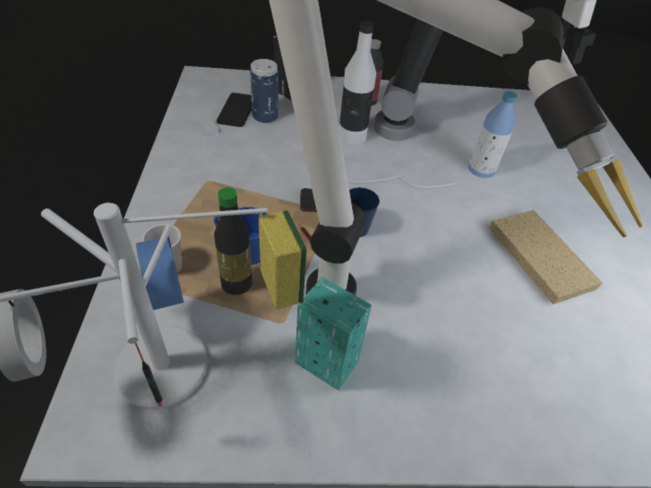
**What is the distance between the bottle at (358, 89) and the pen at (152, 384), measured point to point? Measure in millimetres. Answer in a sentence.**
The bottle at (358, 89) and the pen at (152, 384) are 839mm apart.

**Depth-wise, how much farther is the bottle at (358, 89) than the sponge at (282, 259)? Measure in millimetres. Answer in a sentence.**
The bottle at (358, 89) sits deeper in the scene than the sponge at (282, 259), by 629mm.

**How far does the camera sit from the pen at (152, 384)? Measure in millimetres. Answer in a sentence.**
The depth of the pen at (152, 384) is 599mm.

